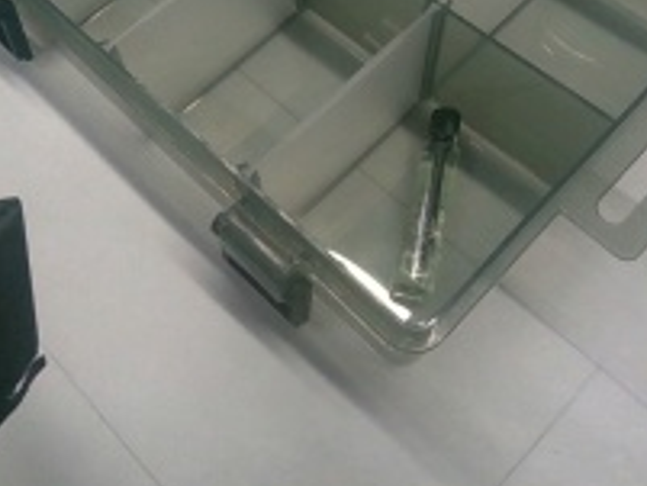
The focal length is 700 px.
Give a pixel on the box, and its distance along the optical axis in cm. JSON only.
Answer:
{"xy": [310, 56], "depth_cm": 20.3}

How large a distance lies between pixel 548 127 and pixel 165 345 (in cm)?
10.6

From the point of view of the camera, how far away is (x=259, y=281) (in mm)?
157

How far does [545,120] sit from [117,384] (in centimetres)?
12.0

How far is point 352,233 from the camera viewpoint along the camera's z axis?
0.602 feet

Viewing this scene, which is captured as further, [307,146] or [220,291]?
[220,291]

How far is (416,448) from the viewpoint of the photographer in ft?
0.54

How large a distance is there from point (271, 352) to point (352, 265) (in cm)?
3.0

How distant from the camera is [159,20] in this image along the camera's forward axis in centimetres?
16.3

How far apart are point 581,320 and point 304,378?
0.07 meters

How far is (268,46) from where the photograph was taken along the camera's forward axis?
0.20 metres

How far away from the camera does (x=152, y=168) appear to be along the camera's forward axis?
19.2cm

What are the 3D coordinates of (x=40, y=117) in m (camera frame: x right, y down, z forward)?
(-0.084, -0.037, 0.199)

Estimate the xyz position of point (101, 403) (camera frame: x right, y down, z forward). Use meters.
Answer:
(-0.054, 0.039, 0.169)

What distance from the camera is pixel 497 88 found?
168mm

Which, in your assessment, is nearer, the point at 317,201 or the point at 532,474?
the point at 532,474

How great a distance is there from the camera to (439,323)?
13.2 centimetres

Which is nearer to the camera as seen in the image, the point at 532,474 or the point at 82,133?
the point at 532,474
